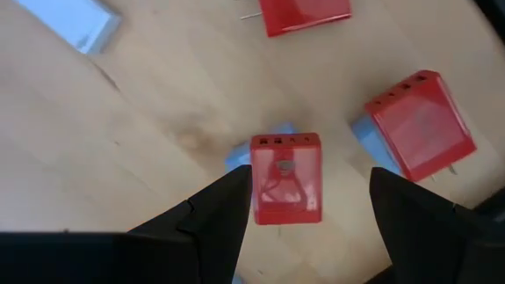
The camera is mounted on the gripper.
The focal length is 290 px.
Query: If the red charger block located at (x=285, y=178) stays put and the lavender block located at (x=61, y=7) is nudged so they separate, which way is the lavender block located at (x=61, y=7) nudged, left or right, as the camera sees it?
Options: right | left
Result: left
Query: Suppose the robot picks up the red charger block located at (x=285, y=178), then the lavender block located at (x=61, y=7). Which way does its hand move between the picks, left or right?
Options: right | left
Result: left
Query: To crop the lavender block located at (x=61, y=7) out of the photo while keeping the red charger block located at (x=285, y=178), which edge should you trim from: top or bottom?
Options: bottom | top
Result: top
